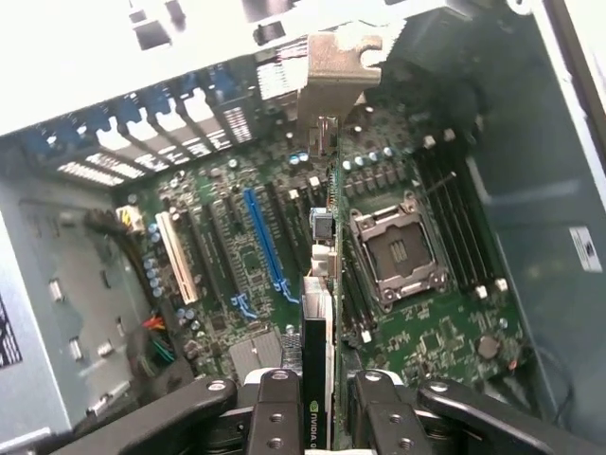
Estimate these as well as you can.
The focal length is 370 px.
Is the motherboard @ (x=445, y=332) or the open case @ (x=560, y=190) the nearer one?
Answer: The open case.
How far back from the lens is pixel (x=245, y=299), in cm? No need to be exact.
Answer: 35 cm.
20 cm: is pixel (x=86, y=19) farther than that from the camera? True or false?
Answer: True.
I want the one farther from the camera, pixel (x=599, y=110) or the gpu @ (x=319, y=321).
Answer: Pixel (x=599, y=110).
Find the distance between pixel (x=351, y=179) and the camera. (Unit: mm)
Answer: 356 mm.
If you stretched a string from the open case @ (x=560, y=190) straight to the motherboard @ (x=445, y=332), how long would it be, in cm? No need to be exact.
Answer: 17 cm.
